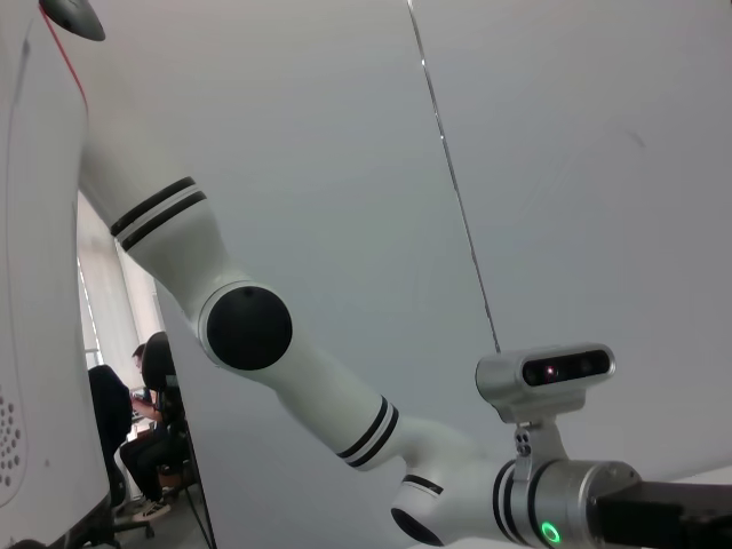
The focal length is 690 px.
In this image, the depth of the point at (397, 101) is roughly 86.7 centimeters.
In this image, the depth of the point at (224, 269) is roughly 54.1 centimeters.
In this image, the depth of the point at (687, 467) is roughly 87.8 centimeters.
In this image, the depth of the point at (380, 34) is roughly 86.6 centimeters.
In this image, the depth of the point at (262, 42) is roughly 86.3 centimeters.
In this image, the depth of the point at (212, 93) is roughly 86.0 centimeters.
